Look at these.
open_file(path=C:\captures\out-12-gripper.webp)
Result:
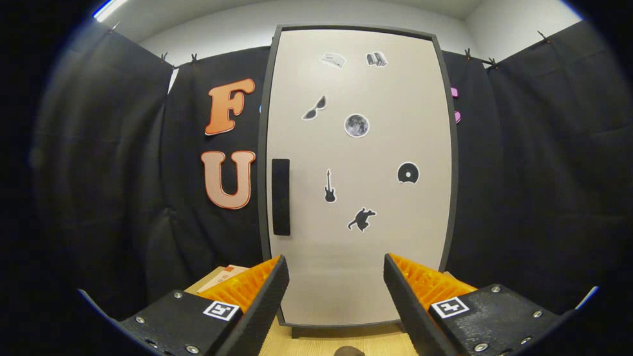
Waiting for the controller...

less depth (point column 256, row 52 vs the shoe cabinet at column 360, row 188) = the shoe cabinet at column 360, row 188
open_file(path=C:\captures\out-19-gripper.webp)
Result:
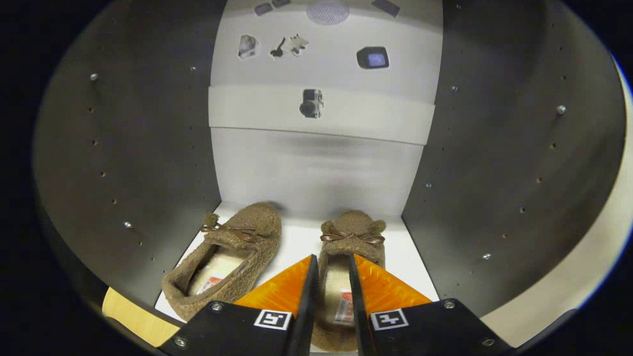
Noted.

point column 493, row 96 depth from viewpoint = 0.132 metres
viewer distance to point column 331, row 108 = 0.272 metres
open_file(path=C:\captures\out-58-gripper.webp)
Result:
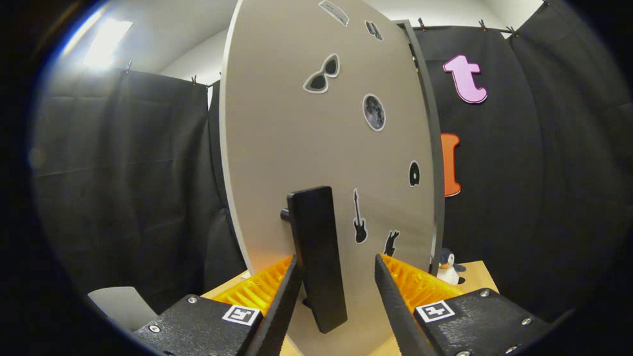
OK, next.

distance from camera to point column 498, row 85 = 0.589 metres
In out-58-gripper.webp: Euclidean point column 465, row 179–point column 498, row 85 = 0.542 metres
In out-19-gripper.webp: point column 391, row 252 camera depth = 0.282 metres
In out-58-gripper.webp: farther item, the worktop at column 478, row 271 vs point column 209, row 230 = point column 209, row 230
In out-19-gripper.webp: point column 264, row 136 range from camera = 0.296 metres
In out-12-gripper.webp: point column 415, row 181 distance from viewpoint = 0.345 metres
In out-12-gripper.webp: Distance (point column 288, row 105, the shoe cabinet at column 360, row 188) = 0.212 metres
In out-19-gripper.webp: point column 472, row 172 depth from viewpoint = 0.174 metres
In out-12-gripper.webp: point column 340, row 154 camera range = 0.356 metres
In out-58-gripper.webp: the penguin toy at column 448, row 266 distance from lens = 0.563 metres
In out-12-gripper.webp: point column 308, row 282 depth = 0.376 metres
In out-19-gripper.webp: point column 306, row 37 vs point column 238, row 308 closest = point column 238, row 308
